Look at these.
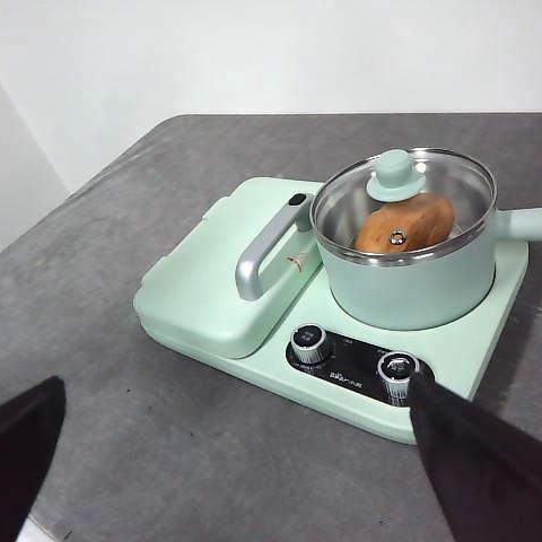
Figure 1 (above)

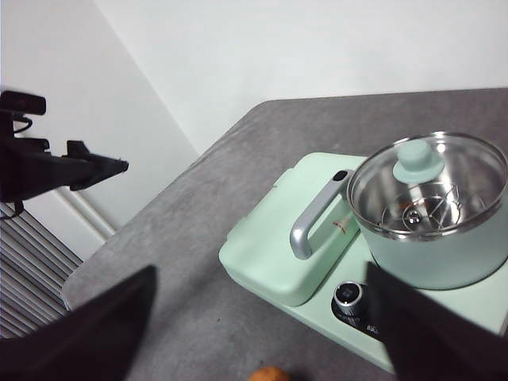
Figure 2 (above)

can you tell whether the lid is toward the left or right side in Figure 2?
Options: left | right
right

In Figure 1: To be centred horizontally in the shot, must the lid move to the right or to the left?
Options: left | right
left

